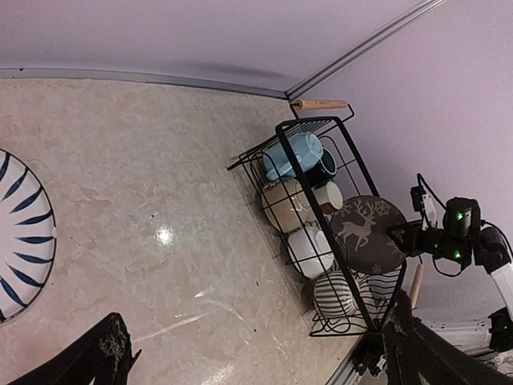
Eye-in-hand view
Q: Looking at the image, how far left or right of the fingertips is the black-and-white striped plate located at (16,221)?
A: Left: 264 mm
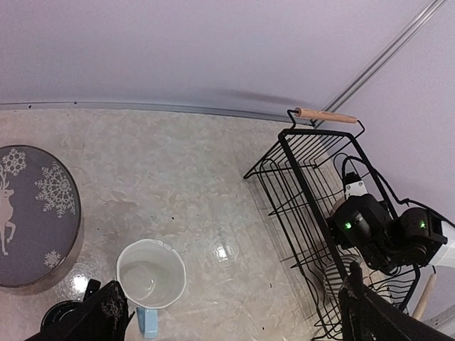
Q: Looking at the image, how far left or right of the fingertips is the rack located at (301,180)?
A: Right: 122 mm
